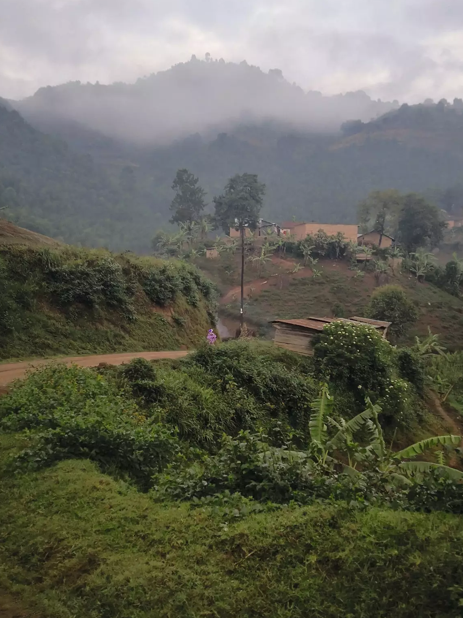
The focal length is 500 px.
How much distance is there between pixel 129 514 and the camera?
20.4 feet

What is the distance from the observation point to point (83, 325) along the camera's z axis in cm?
1918

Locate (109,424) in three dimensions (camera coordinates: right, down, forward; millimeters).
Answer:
(-2056, 1940, 8400)

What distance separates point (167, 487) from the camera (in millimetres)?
7016

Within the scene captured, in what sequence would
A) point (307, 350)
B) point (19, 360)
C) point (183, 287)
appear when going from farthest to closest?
1. point (183, 287)
2. point (307, 350)
3. point (19, 360)

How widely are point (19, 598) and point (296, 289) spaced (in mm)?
50386

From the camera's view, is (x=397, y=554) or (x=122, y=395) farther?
(x=122, y=395)

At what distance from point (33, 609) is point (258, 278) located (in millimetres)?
53114

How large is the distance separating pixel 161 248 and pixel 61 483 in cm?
6074

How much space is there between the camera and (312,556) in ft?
16.6

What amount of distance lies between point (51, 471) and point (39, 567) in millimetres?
1844

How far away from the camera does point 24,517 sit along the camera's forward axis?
6.15 meters

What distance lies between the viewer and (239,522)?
5876 millimetres

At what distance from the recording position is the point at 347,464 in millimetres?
12815

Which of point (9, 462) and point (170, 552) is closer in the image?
point (170, 552)

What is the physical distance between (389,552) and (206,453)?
4.16 m

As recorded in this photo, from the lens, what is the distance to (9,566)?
5398 millimetres

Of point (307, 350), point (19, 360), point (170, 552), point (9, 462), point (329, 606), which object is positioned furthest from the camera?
point (307, 350)

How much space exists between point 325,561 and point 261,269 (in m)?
54.3

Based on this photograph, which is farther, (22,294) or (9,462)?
(22,294)

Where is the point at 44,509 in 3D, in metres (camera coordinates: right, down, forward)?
(-2.36, 2.53, 6.26)

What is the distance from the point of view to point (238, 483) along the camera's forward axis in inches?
280

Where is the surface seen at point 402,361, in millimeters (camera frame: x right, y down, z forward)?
(7013, 2154, 20564)
